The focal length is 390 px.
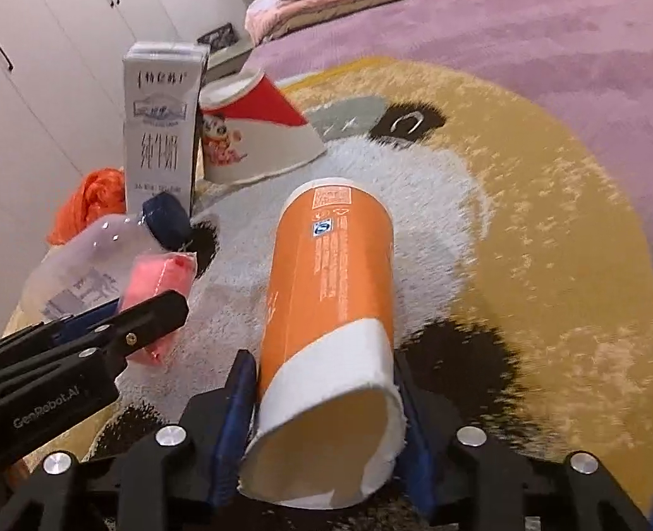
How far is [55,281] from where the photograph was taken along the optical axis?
24.1 cm

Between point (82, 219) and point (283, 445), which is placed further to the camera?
point (82, 219)

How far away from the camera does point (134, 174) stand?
258 mm

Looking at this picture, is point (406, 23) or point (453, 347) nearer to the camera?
point (453, 347)

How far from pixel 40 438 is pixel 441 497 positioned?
11.5 cm

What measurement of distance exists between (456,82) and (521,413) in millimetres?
247

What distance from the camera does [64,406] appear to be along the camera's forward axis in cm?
9.7

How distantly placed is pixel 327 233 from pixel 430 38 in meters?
0.948

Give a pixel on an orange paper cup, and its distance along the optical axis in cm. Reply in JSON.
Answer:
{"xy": [330, 295], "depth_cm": 11.3}

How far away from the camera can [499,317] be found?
151 mm

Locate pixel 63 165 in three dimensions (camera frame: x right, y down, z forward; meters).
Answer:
(-0.936, -0.360, 1.127)

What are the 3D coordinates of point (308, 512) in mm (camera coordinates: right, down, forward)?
(-7, 97, 131)

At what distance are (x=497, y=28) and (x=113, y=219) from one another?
971 mm

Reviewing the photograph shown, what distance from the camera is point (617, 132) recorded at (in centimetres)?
43.0

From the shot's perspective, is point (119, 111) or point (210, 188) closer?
point (210, 188)

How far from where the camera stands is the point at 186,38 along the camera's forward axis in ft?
6.751

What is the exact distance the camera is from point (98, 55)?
133.4cm

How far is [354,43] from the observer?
99.3 cm
